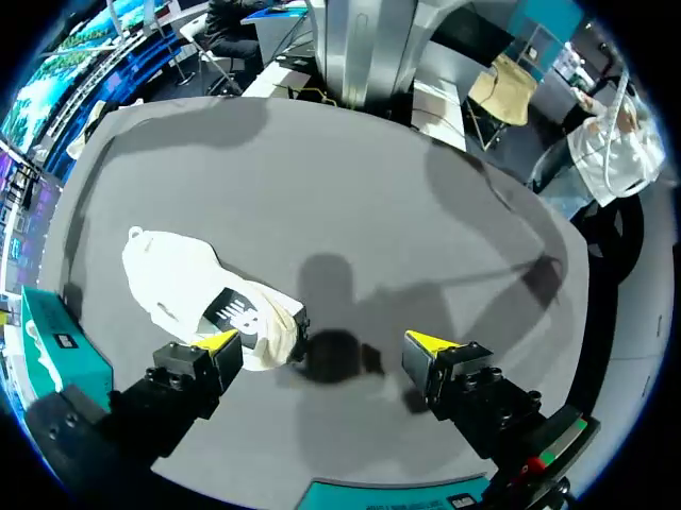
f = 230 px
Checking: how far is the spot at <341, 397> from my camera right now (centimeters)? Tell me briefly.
From the lens, the spot at <341, 397> is about 24.9cm away.
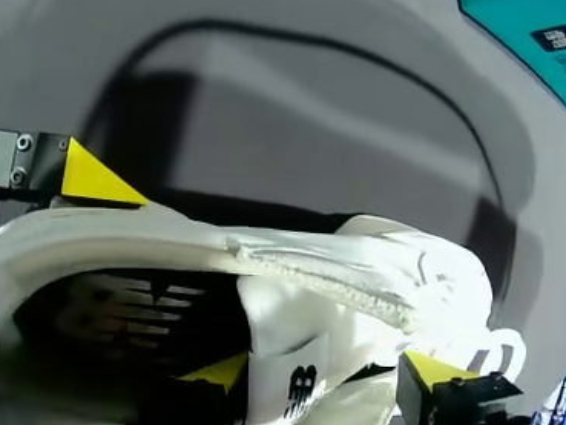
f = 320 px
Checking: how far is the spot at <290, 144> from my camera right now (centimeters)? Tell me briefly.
From the lens, the spot at <290, 144> is about 18.4cm away.
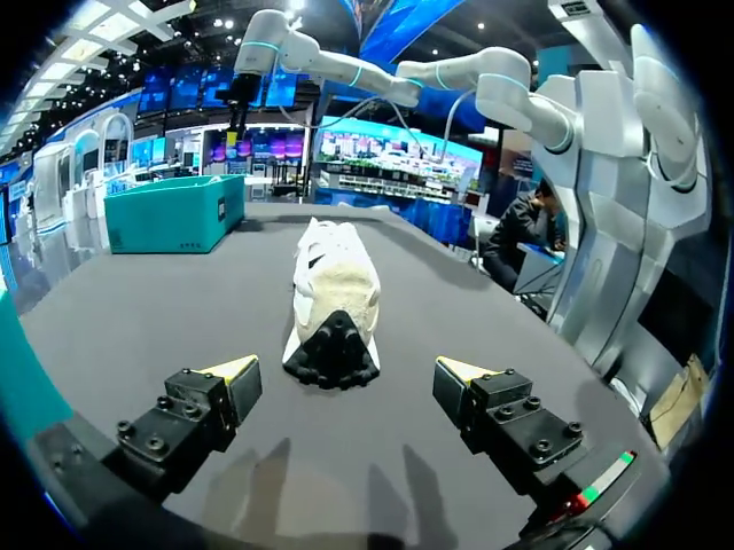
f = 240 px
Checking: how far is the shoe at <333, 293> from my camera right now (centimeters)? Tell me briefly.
From the lens, the shoe at <333, 293> is about 17.6cm away.
